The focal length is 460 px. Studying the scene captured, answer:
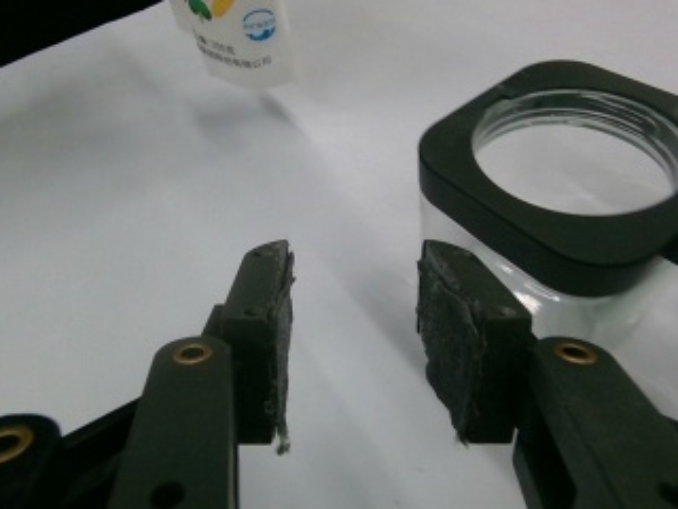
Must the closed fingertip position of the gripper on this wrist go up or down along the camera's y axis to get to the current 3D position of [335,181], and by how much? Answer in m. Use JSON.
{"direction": "up", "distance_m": 0.047}

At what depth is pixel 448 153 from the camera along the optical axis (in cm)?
13.8

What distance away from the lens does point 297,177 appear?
26.3 centimetres

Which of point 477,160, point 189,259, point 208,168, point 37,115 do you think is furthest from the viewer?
point 37,115

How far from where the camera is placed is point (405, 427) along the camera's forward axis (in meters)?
0.170

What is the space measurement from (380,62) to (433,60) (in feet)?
0.120

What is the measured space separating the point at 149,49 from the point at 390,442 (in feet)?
1.245

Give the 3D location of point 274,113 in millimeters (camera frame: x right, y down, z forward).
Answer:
(-43, -94, 306)

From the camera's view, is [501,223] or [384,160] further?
[384,160]

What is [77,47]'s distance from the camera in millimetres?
415

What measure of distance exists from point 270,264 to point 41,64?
1.455 ft

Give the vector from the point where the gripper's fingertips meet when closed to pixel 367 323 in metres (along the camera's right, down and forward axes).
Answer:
(0.008, 0.023, 0.086)

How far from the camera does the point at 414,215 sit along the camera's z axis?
0.767 ft

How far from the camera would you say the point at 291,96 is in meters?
0.316

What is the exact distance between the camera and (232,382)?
6.3 cm

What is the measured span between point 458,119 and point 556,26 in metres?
0.242

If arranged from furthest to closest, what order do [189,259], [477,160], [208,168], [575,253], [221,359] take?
[208,168], [189,259], [477,160], [575,253], [221,359]

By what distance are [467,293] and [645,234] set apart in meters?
0.060

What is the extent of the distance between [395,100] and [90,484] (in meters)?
0.279

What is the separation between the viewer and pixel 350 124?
11.33 inches

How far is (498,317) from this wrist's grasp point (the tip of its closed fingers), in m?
0.044

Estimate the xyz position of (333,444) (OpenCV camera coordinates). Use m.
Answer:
(-0.002, 0.070, 0.169)

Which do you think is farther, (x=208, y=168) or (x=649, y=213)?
(x=208, y=168)

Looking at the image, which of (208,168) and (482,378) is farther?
(208,168)

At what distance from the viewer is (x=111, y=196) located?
0.275m

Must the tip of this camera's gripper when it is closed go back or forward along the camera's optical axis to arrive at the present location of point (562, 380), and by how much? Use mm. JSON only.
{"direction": "back", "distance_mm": 47}

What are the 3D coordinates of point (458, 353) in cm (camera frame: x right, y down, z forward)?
(2.2, 1.8, 8.4)
